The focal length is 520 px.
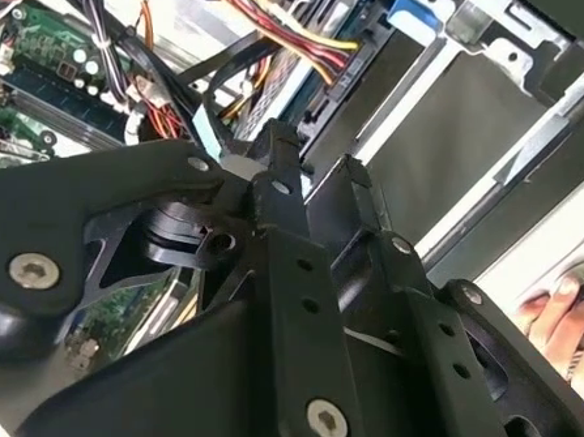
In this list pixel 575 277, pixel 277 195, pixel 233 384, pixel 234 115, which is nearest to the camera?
pixel 233 384

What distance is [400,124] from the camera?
0.347 metres

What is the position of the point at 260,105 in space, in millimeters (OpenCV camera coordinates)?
(-14, -52, 233)

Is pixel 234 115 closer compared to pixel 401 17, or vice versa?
pixel 401 17

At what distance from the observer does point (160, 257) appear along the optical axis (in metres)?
0.104

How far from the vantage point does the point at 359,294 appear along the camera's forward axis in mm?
114

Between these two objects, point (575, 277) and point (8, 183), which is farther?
point (575, 277)

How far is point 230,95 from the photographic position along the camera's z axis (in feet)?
1.137

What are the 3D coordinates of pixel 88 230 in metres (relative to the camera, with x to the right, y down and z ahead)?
(-0.032, 0.002, 0.081)

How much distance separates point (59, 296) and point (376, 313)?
0.062 metres

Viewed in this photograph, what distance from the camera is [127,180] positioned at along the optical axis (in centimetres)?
9.3

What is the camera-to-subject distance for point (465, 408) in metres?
0.077

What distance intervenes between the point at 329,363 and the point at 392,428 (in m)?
0.015

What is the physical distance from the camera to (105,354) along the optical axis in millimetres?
446

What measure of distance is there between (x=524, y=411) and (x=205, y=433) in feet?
0.215

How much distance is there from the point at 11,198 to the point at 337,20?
0.138 m

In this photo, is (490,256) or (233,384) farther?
(490,256)

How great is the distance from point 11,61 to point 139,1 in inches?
3.63

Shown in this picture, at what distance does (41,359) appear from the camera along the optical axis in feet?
0.221

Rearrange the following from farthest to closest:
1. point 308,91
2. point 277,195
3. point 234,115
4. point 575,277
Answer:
point 575,277 → point 234,115 → point 308,91 → point 277,195

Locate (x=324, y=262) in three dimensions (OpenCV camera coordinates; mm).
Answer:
(6, 8, 94)

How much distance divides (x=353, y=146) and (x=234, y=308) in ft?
0.436

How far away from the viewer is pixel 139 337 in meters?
0.362
